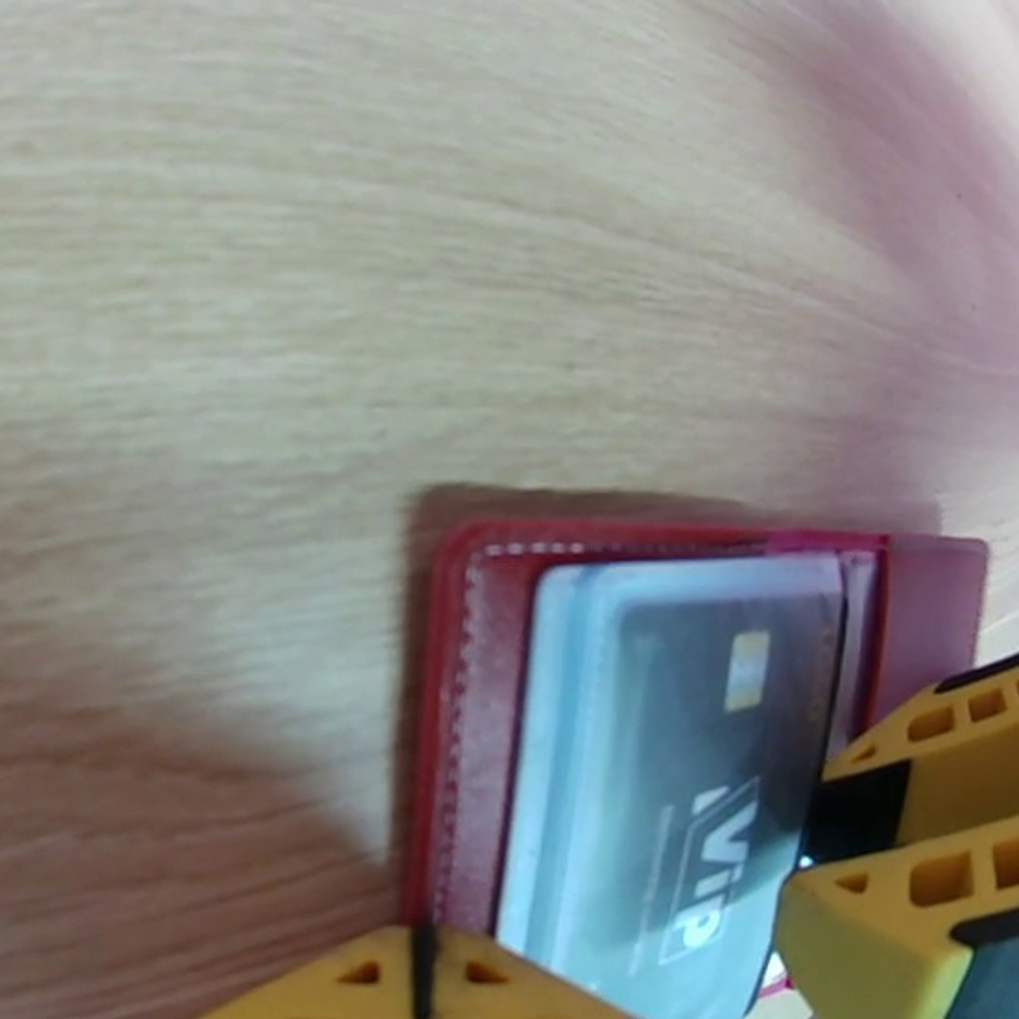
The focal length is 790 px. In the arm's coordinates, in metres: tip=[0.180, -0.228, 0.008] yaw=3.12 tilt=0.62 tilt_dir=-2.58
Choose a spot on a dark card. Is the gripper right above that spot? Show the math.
Dark card: at (696, 778)
Where the gripper would land: (406, 941)
Error right in the image: about 0.041 m
Error up in the image: about 0.019 m
Image right, in the arm's axes = (cos(yaw), sin(yaw)) = (cos(3.12), sin(3.12)) = (-1.000, 0.022)
Image up, in the arm's axes = (-sin(yaw), cos(yaw)) = (-0.022, -1.000)
Move = error right * image right + error up * image up = 0.041 * (-1.000, 0.022) + 0.019 * (-0.022, -1.000) = (-0.041, -0.018) m
Goal = tip + move = (0.180, -0.228) + (-0.041, -0.018) = (0.139, -0.246) m
Length of the move = sqrt((-0.041)^2 + (-0.018)^2) = 0.045 m
Lined up (within 0.02 m)? 0.045 >= 0.02, so no
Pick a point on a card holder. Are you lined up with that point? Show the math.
Card holder: at (467, 702)
Where the gripper would land: (406, 941)
Error right in the image: about 0.005 m
Error up in the image: about 0.034 m
Image right, in the arm's axes = (cos(yaw), sin(yaw)) = (cos(3.12), sin(3.12)) = (-1.000, 0.022)
Image up, in the arm's axes = (-sin(yaw), cos(yaw)) = (-0.022, -1.000)
Move = error right * image right + error up * image up = 0.005 * (-1.000, 0.022) + 0.034 * (-0.022, -1.000) = (-0.006, -0.034) m
Goal = tip + move = (0.180, -0.228) + (-0.006, -0.034) = (0.174, -0.262) m
Length of the move = sqrt((-0.006)^2 + (-0.034)^2) = 0.035 m
Lined up (within 0.02 m)? 0.035 >= 0.02, so no
